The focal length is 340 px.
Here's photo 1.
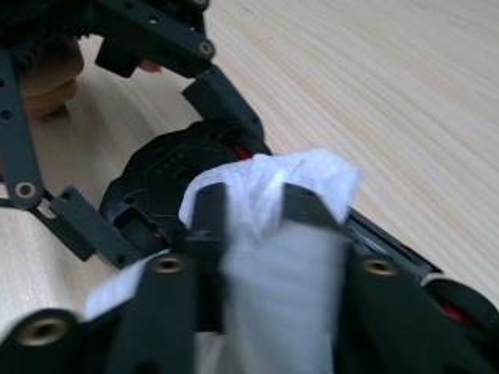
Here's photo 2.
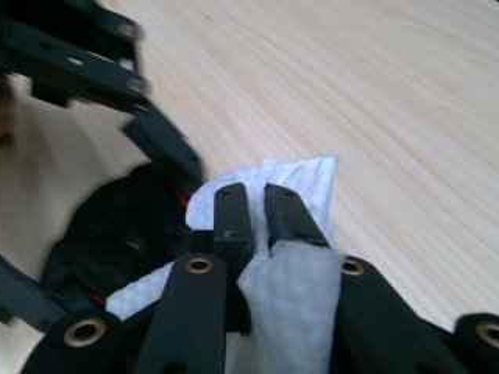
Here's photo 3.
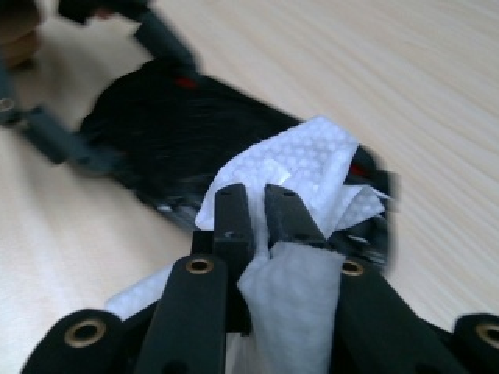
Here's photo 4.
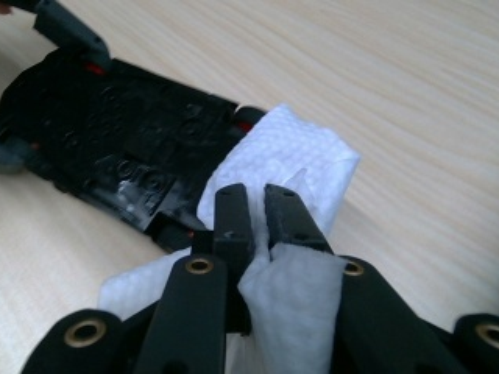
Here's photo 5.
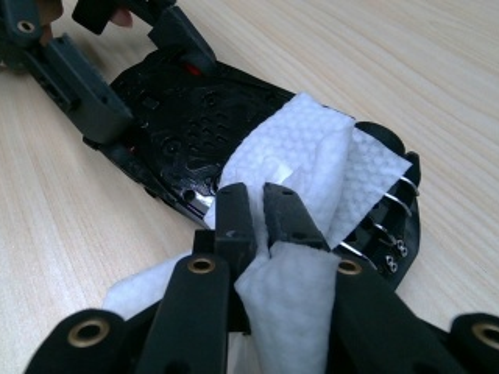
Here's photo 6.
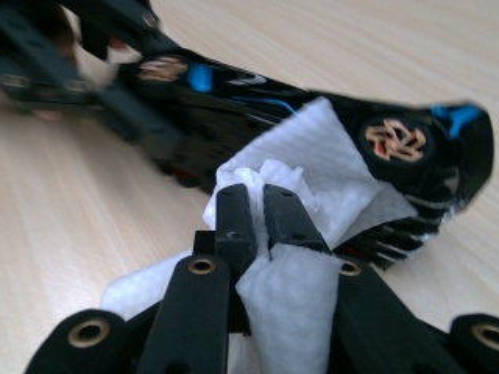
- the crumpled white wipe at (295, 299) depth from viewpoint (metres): 0.062
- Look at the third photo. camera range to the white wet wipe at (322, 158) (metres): 0.103
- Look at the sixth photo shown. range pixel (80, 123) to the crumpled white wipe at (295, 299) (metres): 0.204
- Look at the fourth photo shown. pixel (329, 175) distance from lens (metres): 0.101
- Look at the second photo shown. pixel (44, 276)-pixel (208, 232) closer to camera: pixel (208, 232)
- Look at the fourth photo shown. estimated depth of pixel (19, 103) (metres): 0.153
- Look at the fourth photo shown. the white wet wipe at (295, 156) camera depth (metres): 0.107
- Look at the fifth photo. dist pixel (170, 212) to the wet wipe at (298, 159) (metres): 0.077
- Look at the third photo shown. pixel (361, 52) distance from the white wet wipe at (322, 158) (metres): 0.184
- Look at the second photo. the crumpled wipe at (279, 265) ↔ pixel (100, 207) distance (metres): 0.090
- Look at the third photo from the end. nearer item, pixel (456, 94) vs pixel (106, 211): pixel (106, 211)
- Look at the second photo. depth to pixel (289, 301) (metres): 0.063
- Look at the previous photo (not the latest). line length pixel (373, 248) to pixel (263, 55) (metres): 0.163
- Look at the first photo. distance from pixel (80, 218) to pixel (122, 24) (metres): 0.074
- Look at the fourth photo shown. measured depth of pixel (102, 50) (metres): 0.170
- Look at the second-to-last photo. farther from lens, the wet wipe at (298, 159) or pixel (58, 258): pixel (58, 258)
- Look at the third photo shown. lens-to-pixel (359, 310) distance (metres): 0.059
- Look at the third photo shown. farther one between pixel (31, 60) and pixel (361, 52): pixel (361, 52)
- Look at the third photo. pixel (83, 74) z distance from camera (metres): 0.211
